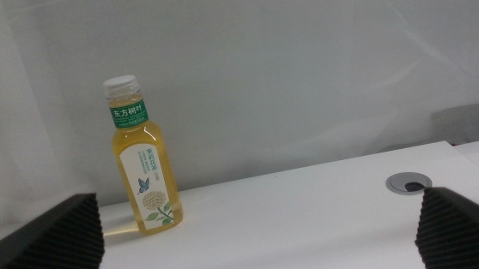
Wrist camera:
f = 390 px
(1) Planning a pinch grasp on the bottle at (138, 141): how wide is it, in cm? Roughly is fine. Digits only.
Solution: 6
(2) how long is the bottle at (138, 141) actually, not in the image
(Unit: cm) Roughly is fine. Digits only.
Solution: 21
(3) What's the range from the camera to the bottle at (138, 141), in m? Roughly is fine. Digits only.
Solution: 0.48
